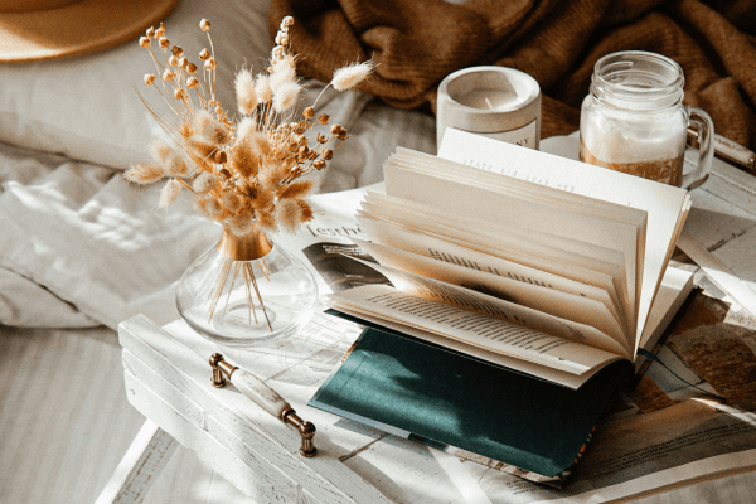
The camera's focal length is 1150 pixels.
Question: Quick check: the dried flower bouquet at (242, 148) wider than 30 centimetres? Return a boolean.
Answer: False

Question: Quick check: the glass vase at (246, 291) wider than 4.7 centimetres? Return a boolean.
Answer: True

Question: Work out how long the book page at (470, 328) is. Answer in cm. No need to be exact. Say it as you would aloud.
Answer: Eighteen centimetres.

